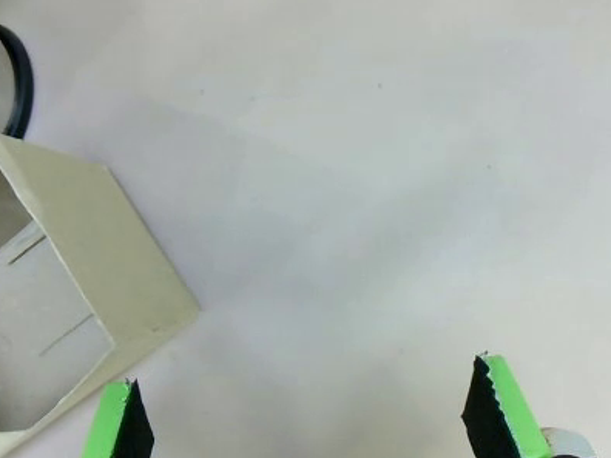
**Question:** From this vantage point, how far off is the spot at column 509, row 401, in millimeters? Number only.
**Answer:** 111

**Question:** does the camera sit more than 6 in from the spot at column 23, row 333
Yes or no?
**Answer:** yes

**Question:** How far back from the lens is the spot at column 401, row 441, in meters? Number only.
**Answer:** 0.229

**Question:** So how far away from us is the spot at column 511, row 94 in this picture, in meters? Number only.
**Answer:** 0.237

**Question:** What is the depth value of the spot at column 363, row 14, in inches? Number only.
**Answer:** 9.7

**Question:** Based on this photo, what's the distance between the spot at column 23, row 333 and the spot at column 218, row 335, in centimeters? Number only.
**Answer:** 10.1

